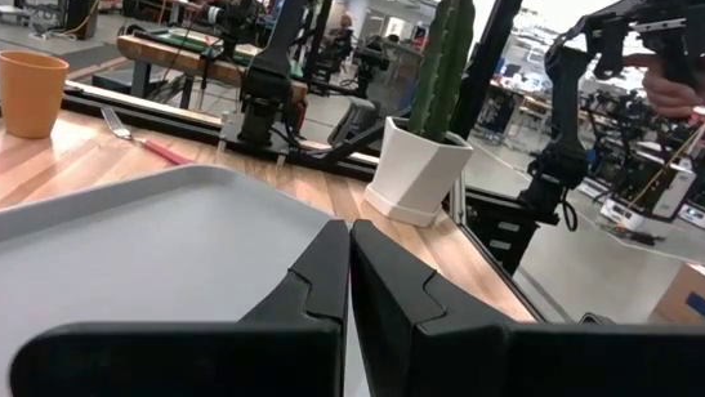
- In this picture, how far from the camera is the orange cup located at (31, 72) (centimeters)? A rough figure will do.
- approximately 53cm
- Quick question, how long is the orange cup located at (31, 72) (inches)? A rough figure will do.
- approximately 5in
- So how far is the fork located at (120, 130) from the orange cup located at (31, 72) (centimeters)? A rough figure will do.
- approximately 16cm
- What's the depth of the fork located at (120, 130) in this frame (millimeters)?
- approximately 679mm
